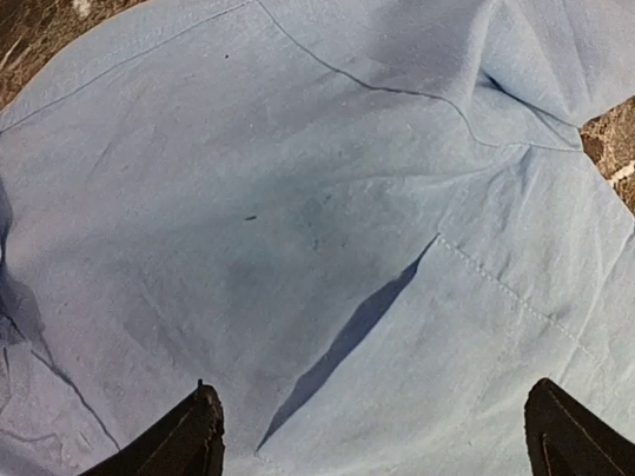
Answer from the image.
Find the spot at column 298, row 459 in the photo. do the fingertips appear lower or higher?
higher
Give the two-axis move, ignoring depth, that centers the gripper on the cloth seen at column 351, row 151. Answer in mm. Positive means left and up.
[7, 50]
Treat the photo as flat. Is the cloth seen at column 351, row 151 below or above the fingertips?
above
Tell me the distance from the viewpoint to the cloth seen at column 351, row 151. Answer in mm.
121
